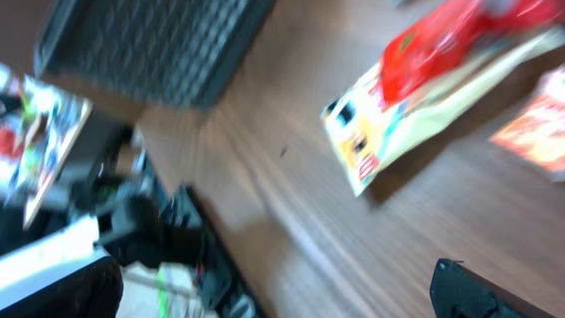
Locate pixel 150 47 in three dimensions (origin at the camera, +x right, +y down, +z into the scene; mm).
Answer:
(-212, -180, 510)

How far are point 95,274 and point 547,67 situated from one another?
357 millimetres

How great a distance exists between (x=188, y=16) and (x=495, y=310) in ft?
1.858

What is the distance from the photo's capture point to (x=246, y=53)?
0.613 meters

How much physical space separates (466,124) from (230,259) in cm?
34.9

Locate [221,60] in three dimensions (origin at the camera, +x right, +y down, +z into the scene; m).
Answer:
(-0.115, -0.185, 0.600)

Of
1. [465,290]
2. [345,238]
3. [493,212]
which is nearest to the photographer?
[465,290]

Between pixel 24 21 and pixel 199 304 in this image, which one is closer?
pixel 199 304

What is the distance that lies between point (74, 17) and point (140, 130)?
45.4 cm

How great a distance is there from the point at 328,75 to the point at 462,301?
400mm

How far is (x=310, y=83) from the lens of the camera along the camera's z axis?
18.47 inches

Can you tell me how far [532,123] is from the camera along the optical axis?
0.809ft

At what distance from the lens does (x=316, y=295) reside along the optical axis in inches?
14.16

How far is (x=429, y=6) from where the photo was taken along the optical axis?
0.376m

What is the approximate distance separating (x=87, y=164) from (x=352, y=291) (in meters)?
2.330

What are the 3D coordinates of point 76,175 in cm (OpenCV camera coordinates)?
(-142.2, 11.3, 218.2)

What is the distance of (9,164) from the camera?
2.062 m

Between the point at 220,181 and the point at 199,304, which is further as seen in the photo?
the point at 220,181

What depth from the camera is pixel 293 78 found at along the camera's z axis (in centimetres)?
49.7

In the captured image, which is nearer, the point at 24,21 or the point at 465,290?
the point at 465,290

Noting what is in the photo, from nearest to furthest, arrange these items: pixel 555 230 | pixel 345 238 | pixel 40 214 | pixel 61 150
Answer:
1. pixel 555 230
2. pixel 345 238
3. pixel 61 150
4. pixel 40 214

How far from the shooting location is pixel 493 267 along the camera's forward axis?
0.262m

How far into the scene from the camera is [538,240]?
9.80 inches
